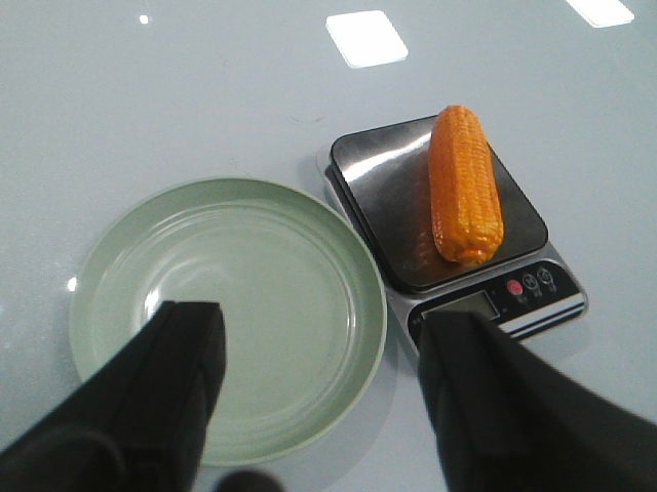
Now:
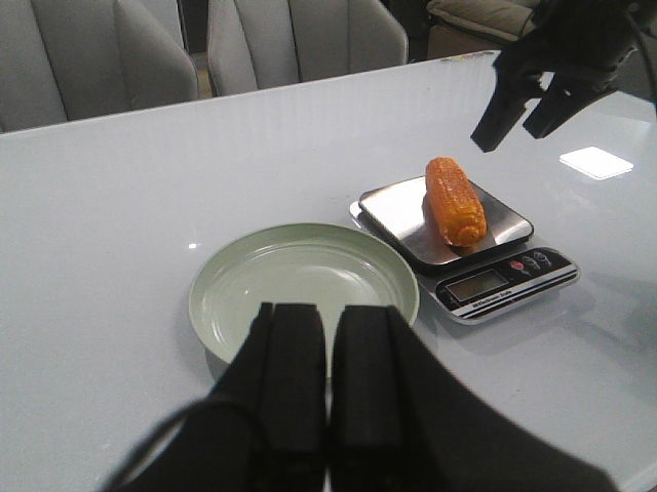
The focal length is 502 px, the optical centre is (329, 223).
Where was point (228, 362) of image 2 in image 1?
hidden
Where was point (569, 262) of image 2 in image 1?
[577, 290]
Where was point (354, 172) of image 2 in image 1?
[333, 77]
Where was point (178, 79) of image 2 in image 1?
out of view
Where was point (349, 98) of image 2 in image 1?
out of view
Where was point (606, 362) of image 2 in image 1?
hidden
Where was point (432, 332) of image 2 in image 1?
[392, 365]
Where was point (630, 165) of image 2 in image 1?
out of view
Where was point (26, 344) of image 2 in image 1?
out of view
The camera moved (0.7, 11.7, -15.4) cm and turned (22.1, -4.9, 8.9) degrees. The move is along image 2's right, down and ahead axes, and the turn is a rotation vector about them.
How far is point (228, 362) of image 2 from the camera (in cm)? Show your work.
Same point in image 1: hidden, so can't triangulate
Depth ≈ 37.3 cm
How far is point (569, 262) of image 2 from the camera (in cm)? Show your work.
Same point in image 1: (577, 290)
Lens distortion: small
Without the rotation = (577, 290) rotated by (-22.1, 4.9, -8.9) degrees = (695, 465)
Shift in y = 465 - 262 = 203 px
Pixels from centre = 465 - 223 = 242 px
Depth = (focal length * move down - pixels from centre * move ahead) / shift = (502 * 11.7 - 242 * (-15.4)) / 203 = (5873.4 - (-3726.8)) / 203 = 9600.2 / 203 = 47.3 cm
